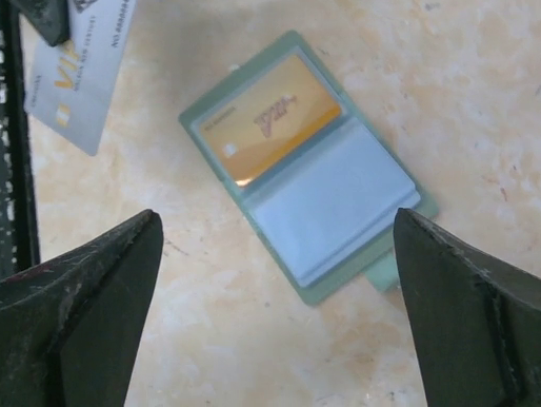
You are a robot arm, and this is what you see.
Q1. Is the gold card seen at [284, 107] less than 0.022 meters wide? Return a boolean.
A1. false

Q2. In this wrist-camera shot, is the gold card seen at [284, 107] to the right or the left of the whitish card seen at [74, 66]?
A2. right

